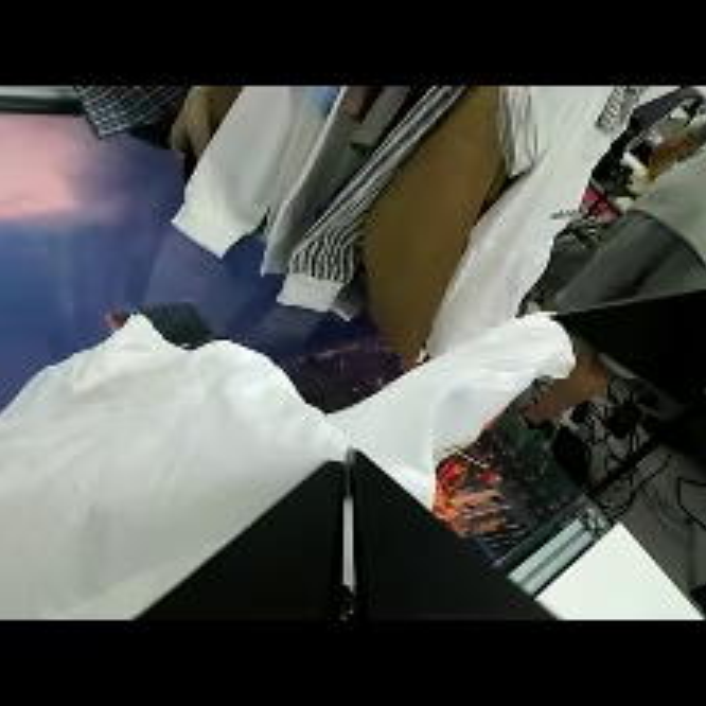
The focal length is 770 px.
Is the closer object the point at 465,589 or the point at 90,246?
the point at 465,589

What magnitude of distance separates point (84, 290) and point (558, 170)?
0.599m

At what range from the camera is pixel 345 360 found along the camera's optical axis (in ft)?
3.698

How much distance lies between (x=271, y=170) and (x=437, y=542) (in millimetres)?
1203

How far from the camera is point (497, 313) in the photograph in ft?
3.492

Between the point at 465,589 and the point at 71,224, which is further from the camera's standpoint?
the point at 71,224

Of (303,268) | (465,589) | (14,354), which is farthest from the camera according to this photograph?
(303,268)

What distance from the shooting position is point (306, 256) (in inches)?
45.90

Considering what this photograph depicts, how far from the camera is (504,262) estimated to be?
3.296 ft

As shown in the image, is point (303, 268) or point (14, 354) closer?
point (14, 354)

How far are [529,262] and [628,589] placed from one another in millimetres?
455

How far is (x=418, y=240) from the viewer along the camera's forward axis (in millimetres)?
1055

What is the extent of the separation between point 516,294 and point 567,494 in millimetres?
314

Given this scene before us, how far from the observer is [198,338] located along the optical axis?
1001 millimetres

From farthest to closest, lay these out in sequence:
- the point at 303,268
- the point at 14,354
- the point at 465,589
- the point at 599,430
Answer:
the point at 599,430 → the point at 303,268 → the point at 14,354 → the point at 465,589

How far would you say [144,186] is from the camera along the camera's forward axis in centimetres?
116.6

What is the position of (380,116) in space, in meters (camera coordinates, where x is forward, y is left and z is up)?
(1.014, -0.035, 0.313)

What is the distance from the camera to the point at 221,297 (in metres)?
1.083

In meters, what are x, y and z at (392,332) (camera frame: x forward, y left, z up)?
(1.188, -0.061, 0.032)

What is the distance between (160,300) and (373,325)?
36.4 centimetres

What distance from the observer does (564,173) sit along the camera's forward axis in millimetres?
925

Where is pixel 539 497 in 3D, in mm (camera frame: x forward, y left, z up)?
(1087, -263, -205)

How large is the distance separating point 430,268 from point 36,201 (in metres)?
0.543
